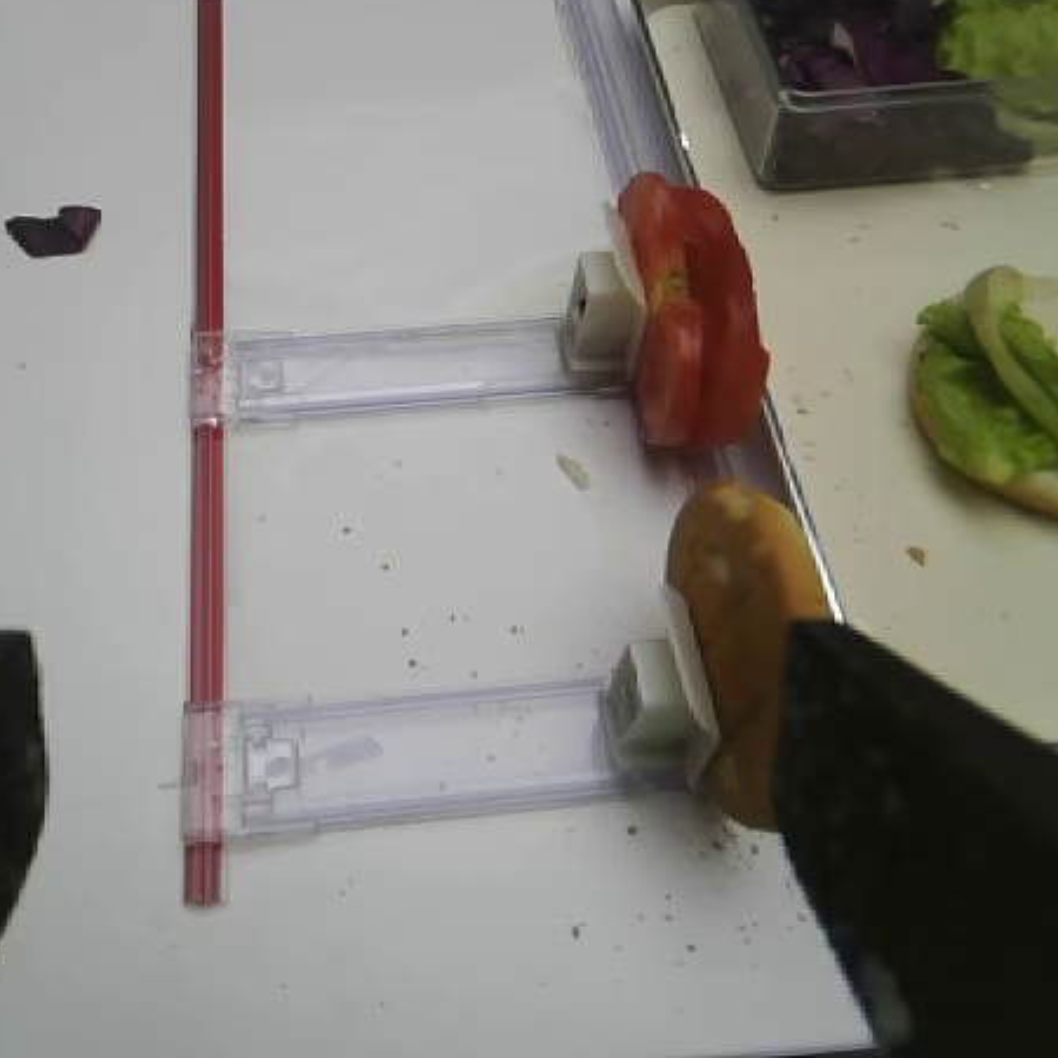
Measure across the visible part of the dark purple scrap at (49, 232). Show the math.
Real size ≈ 3.3 cm
Edge pixels: (12, 239), (98, 225)
Size in the image = sqrt((98 - 12)^2 + (239 - 225)^2) = 87 px
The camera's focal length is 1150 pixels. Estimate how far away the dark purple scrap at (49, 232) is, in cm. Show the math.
Depth = focal length * real size / size in the image = 1150 * 3.3 / 87 = 43.6 cm
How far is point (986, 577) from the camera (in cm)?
36.1
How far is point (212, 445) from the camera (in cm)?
39.2
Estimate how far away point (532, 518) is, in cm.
37.6
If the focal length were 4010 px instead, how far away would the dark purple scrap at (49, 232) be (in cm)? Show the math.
Depth = focal length * real size / size in the image = 4010 * 3.3 / 87 = 152.1 cm
